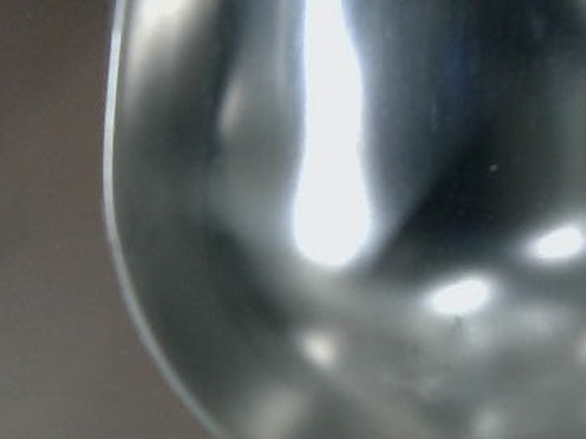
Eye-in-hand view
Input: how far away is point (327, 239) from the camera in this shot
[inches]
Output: 5.2 inches
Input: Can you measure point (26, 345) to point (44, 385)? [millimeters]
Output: 28 millimeters
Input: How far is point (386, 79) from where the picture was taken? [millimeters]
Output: 132 millimeters
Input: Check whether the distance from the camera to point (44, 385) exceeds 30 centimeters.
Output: yes
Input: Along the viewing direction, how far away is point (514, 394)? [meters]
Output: 0.115 meters
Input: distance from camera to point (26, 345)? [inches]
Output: 14.5 inches
